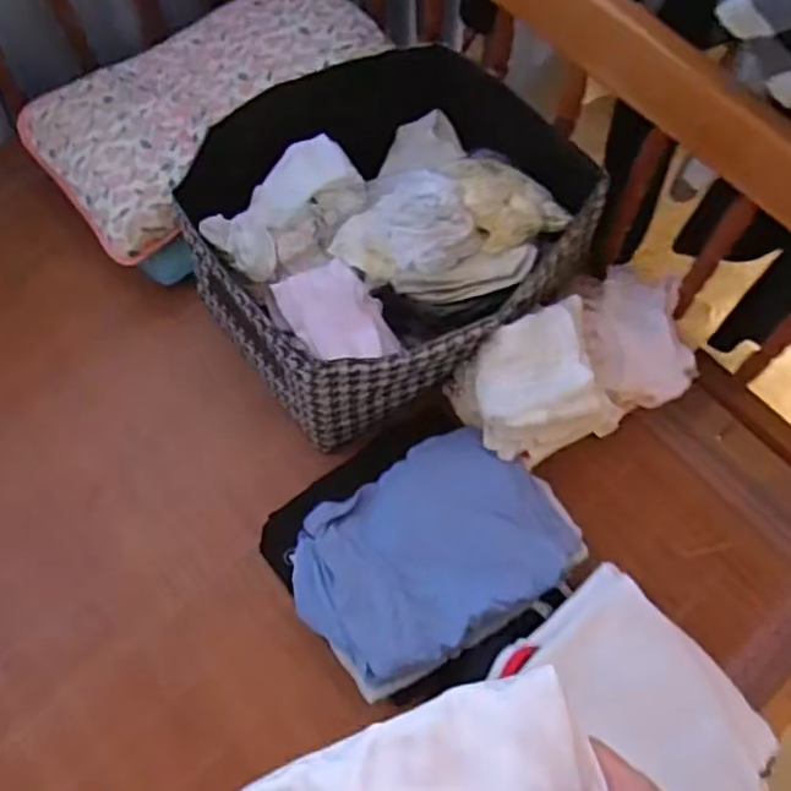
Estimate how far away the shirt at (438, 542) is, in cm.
73.9
